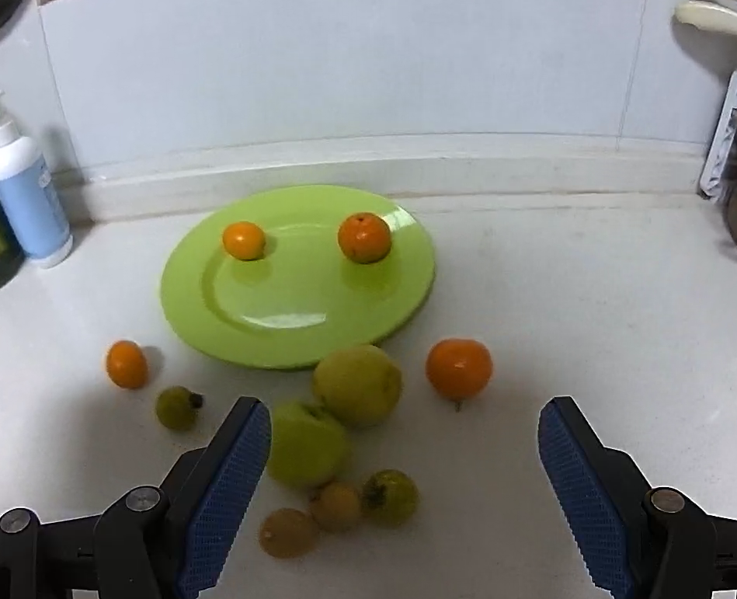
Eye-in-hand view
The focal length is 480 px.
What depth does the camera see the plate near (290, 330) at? 0.339 m.
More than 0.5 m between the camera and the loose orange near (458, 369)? No.
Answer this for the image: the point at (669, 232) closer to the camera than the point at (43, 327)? No.
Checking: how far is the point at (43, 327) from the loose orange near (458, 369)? 0.354 m.
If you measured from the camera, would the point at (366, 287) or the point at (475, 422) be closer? The point at (475, 422).
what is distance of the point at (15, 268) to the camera 0.415 m.
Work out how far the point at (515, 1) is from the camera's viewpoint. 0.350 m.
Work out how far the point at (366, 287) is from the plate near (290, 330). 0.068 m.
